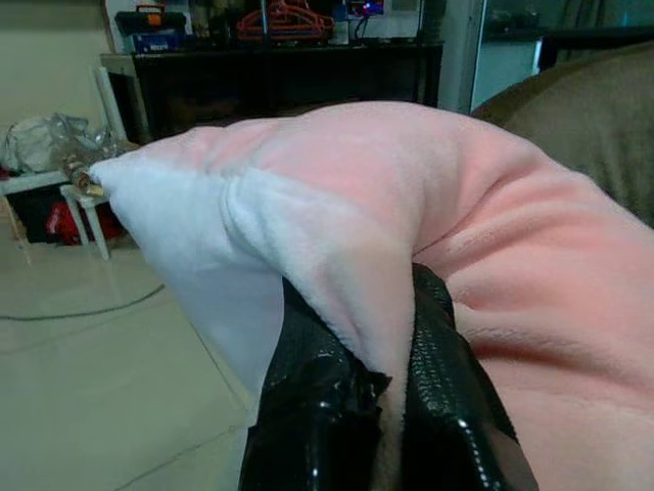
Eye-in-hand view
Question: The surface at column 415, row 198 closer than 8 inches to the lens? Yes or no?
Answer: Yes

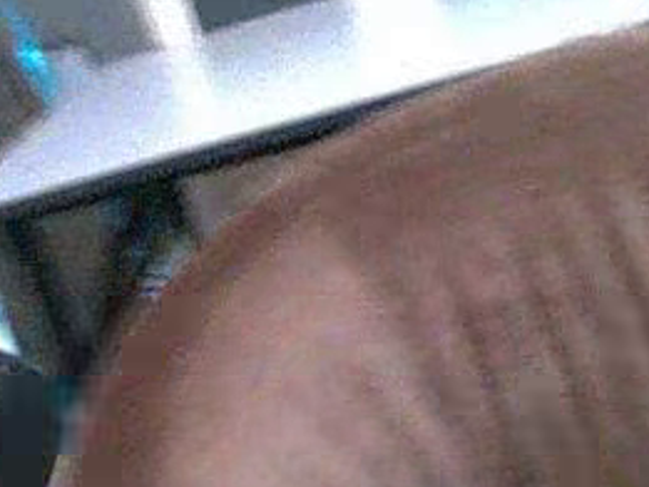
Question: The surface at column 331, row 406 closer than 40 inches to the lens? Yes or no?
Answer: Yes

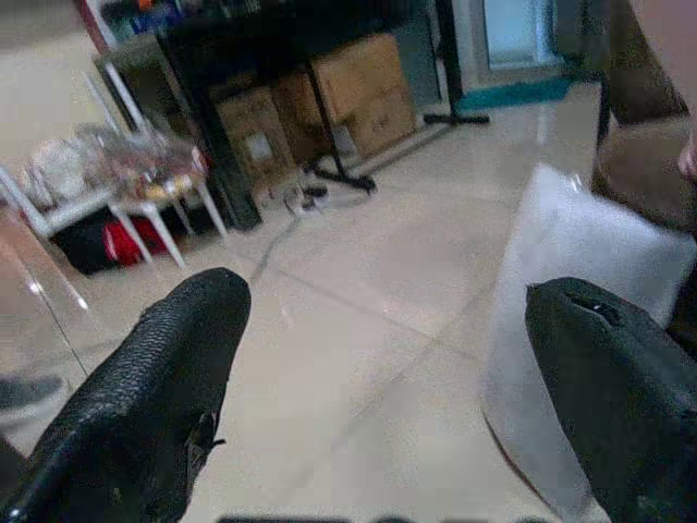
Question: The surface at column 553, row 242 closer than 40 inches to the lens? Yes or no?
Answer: Yes

